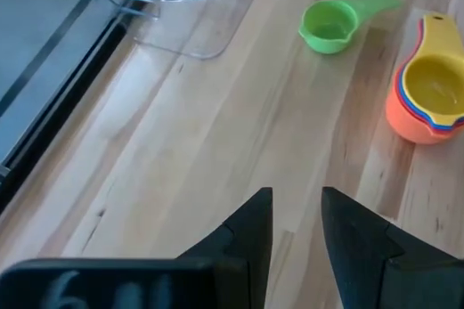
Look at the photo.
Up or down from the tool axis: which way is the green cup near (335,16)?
Move the gripper up.
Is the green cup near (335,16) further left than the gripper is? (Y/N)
N
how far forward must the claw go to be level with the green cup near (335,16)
Estimated 29.4 centimetres.
